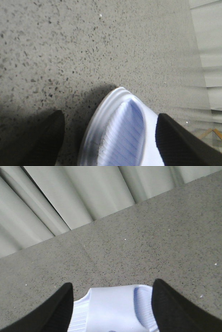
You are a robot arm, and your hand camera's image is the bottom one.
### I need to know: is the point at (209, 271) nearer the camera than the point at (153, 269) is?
Yes

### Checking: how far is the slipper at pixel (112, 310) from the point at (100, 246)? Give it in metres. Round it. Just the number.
0.26

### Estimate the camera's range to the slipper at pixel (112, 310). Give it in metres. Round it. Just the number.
0.28

